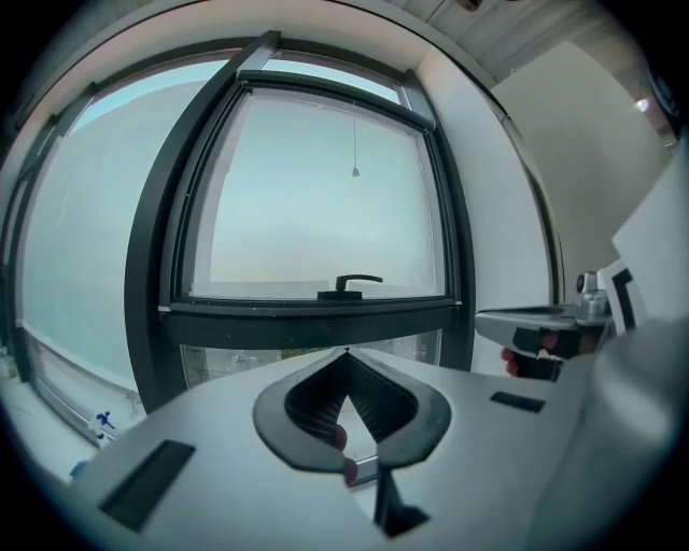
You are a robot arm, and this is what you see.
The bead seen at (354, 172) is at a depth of 49.6cm.
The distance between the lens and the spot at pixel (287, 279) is 40.1cm.
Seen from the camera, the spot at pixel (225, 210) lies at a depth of 35.9cm.
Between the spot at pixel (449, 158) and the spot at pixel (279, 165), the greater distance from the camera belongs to the spot at pixel (449, 158).
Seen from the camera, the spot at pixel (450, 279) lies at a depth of 49.8cm.
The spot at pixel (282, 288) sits 39.4cm from the camera.
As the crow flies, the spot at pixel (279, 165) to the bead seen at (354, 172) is 24.3cm.
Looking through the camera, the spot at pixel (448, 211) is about 51.0cm away.
